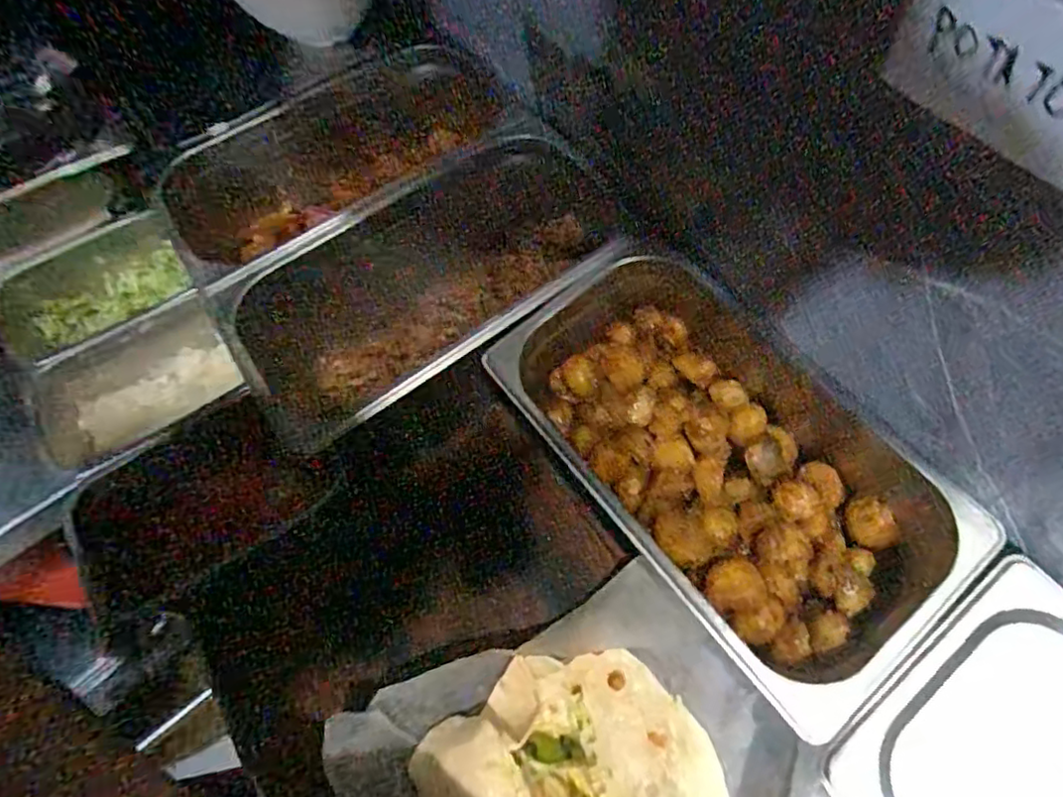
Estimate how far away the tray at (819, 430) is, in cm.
45.0
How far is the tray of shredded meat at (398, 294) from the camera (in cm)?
53.2
